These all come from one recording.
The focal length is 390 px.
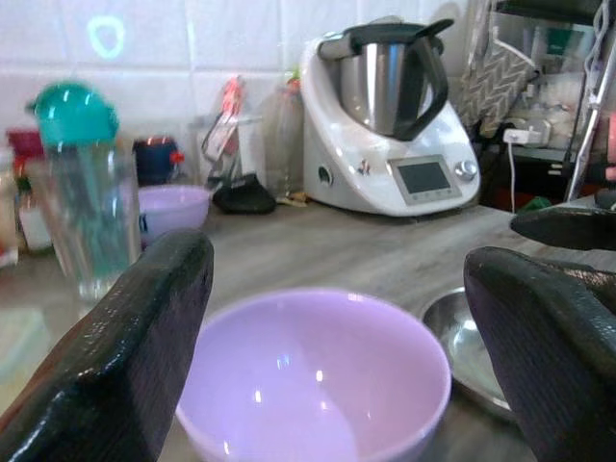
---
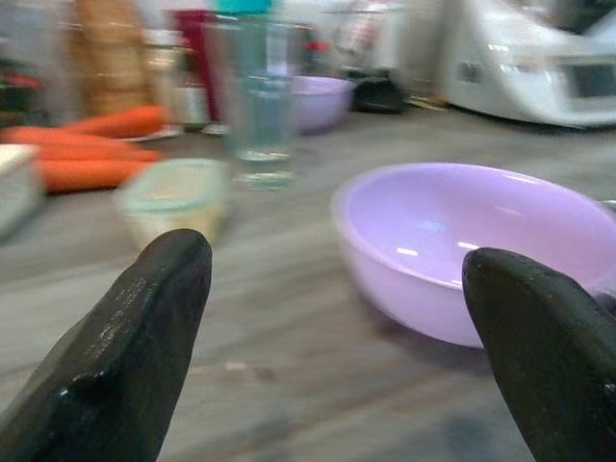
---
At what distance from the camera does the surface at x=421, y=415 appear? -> 17.0cm
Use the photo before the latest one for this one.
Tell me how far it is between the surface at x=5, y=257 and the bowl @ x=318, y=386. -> 45.7cm
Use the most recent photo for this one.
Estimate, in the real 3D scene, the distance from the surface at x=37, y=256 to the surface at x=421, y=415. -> 28.5cm
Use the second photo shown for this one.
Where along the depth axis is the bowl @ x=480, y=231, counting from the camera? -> 25.8cm
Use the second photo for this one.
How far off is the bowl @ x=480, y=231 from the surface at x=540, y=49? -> 43.8cm
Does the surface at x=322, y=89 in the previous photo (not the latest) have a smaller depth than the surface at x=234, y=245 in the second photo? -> no
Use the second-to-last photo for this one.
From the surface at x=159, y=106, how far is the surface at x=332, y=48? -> 32.3cm
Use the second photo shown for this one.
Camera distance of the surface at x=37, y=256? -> 28.7cm
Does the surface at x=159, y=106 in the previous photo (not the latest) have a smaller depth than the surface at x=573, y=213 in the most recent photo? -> no
